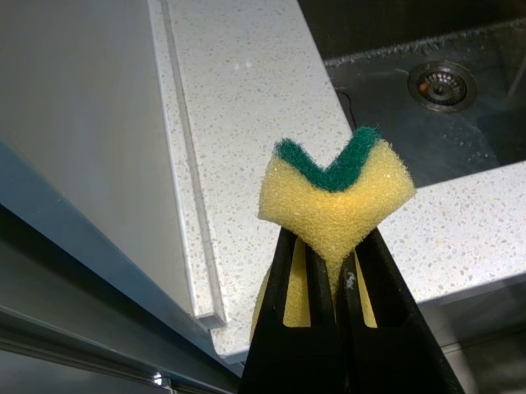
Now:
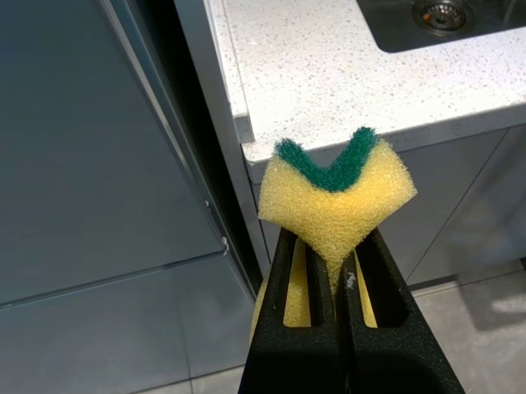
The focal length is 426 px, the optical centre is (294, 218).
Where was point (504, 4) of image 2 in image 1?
[509, 74]
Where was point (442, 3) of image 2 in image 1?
[441, 71]
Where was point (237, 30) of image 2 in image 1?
[207, 163]
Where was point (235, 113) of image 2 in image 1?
[198, 313]
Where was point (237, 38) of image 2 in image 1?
[207, 175]
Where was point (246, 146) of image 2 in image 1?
[216, 332]
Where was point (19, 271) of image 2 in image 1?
out of view
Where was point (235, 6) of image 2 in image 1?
[205, 130]
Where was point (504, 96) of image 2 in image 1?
[525, 257]
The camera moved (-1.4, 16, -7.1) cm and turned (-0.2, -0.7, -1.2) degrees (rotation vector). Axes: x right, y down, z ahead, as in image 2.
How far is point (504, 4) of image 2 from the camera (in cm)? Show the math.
In image 1: (509, 74)
Lens distortion: small
With the camera's turn undone = (509, 74) rotated by (0.2, 0.7, 1.2) degrees = (519, 76)
Parallax in y = 76 - 4 = 72 px
Pixels from centre = 76 - 218 = -142 px
Depth = (focal length × move down - pixels from centre × move ahead) / parallax = (426 × 16 - (-142) × (-7.1)) / 72 = (6816 - 1008.2) / 72 = 5807.8 / 72 = 80.7 cm
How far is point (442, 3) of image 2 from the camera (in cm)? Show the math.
In image 1: (441, 71)
Lens distortion: small
With the camera's turn undone = (441, 71) rotated by (0.2, 0.7, 1.2) degrees = (450, 72)
Parallax in y = 72 - 3 = 69 px
Pixels from centre = 72 - 218 = -146 px
Depth = (focal length × move down - pixels from centre × move ahead) / parallax = (426 × 16 - (-146) × (-7.1)) / 69 = (6816 - 1036.6) / 69 = 5779.4 / 69 = 83.8 cm
